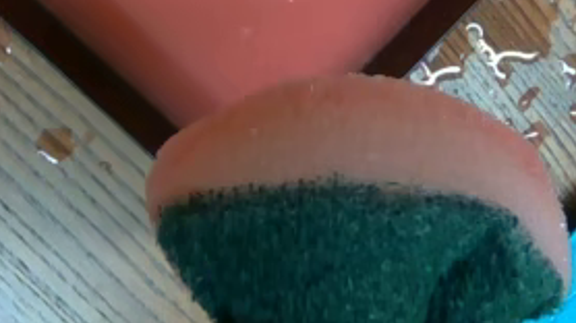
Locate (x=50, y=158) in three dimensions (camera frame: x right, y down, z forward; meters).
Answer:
(-0.088, -0.002, 0.260)

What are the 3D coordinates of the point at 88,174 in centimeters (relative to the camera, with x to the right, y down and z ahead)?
(-7.4, 0.4, 26.2)

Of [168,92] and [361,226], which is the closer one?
[361,226]

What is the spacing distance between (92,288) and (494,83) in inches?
6.96

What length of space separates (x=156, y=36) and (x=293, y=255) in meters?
0.19

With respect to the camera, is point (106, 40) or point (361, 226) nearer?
point (361, 226)

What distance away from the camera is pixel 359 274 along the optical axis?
2.77 inches

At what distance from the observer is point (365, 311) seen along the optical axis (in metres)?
0.07

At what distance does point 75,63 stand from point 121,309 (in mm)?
99

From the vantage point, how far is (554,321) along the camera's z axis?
28.4 centimetres

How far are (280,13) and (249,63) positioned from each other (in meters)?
0.02

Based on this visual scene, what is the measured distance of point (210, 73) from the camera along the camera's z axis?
25.1 centimetres

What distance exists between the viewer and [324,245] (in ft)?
0.23

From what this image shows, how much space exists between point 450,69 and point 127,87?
0.12 metres

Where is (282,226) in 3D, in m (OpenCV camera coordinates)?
(0.000, 0.007, 0.071)

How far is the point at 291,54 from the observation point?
0.25m

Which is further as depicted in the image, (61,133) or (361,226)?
(61,133)

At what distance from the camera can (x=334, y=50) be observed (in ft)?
0.83

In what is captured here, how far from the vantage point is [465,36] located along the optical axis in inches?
10.24

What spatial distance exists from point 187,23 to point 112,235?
0.282 ft

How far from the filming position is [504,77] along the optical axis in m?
0.26
